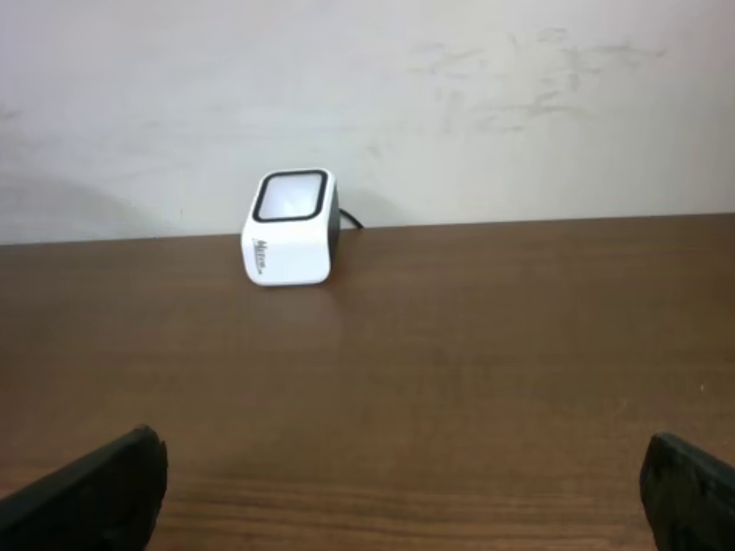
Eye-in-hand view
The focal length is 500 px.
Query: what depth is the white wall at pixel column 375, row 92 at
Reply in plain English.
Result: I'd say 55.1 cm.
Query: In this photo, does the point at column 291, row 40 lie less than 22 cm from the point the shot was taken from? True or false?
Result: False.
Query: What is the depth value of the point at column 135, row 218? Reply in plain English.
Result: Approximately 68.4 cm.
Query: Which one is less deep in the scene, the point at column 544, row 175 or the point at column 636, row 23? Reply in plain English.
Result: That's the point at column 636, row 23.
